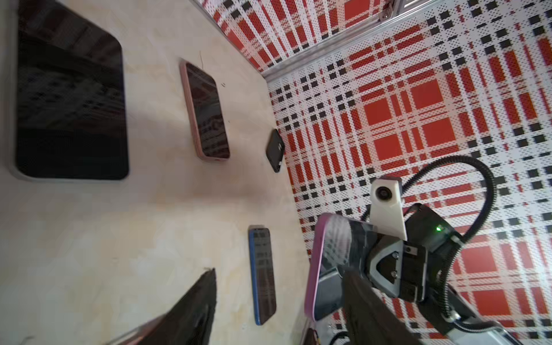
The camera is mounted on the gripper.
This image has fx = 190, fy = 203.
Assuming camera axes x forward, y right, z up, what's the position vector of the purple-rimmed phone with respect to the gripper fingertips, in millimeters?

[66, 53, 0]

